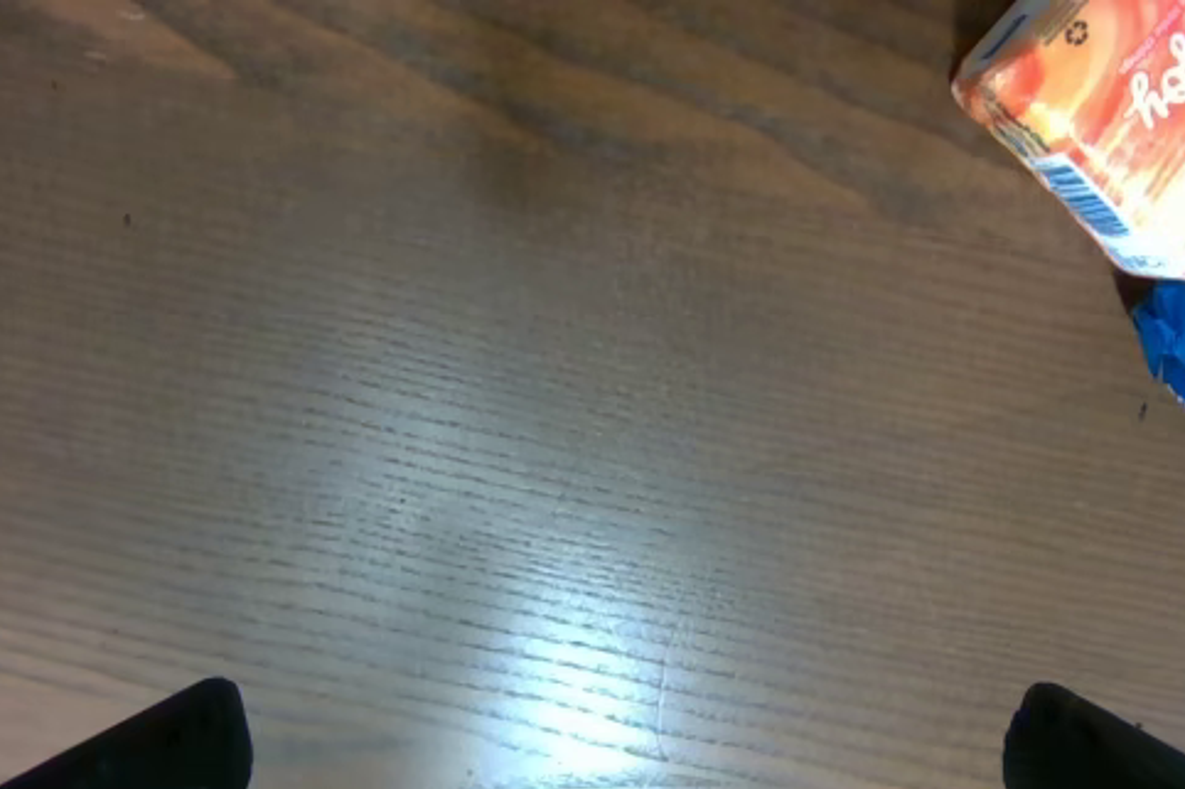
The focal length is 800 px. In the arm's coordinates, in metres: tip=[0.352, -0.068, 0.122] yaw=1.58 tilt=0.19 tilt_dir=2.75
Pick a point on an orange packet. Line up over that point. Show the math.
Orange packet: at (1161, 102)
Where the gripper would land: (583, 429)
Gap right in the picture ≈ 0.128 m
Gap up in the picture ≈ 0.085 m
Picture right, in the arm's axes = (cos(yaw), sin(yaw)) = (cos(1.58), sin(1.58)) = (-0.009, 1.000)
Picture up, in the arm's axes = (-sin(yaw), cos(yaw)) = (-1.000, -0.009)
Move = gap right × picture right + gap up × picture up = 0.128 × (-0.009, 1.000) + 0.085 × (-1.000, -0.009) = (-0.086, 0.127) m
New position = tip + move = (0.352, -0.068) + (-0.086, 0.127) = (0.266, 0.059) m
Distance to move = √((-0.086)² + 0.127²) = 0.153 m
Lined up before moving (within 0.02 m)? 0.153 ≥ 0.02, so no
